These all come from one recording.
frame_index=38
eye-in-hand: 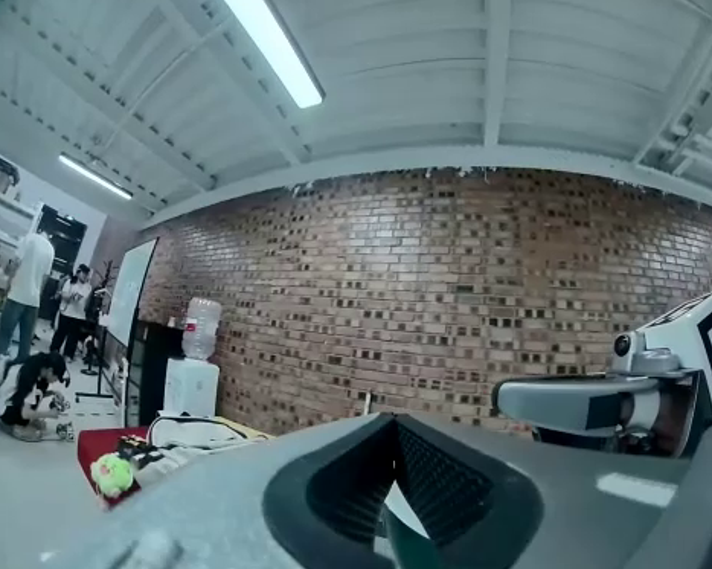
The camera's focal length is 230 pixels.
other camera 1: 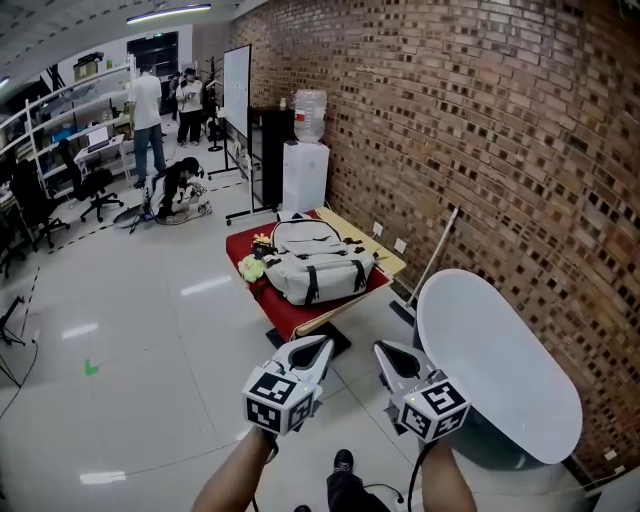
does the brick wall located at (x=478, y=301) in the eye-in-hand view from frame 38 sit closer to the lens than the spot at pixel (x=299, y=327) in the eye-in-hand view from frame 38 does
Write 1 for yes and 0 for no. 1
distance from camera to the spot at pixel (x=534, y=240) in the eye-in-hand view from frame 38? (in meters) ~1.1 metres
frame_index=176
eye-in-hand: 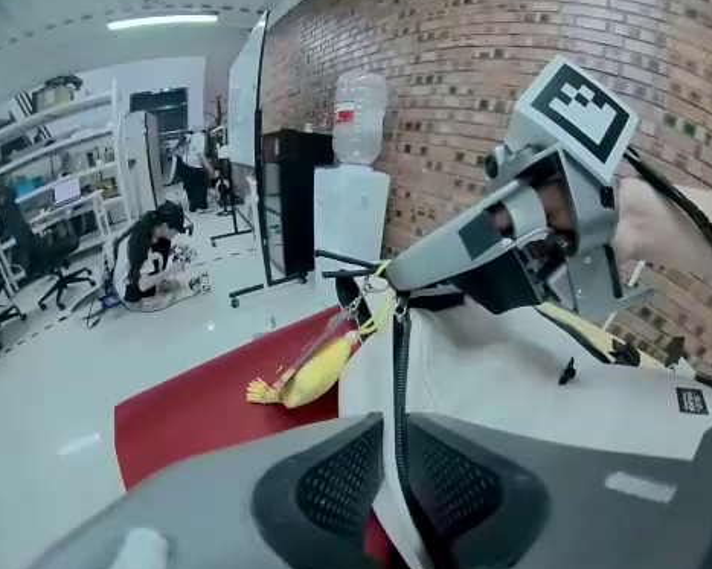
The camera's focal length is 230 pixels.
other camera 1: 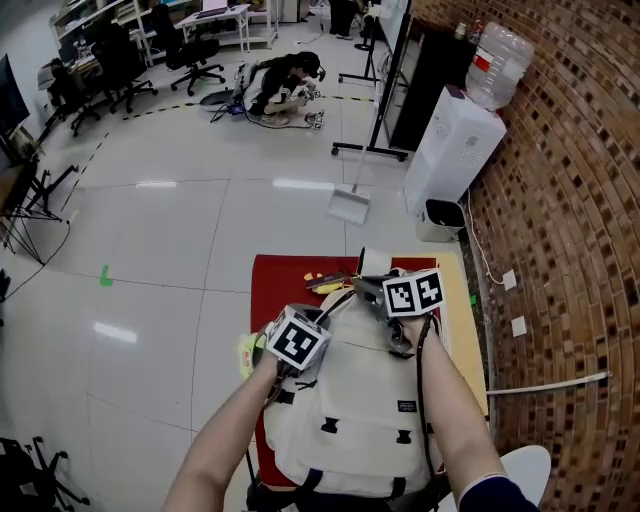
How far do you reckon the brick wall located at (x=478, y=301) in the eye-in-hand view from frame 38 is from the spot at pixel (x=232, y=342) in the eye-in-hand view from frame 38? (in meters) ~1.8 metres
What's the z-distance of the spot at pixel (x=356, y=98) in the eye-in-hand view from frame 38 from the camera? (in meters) ~1.6 metres
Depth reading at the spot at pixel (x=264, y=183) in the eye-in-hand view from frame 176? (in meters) ~1.7 metres
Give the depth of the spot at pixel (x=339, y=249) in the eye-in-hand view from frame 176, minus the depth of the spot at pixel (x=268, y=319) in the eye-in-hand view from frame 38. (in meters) -0.5 metres
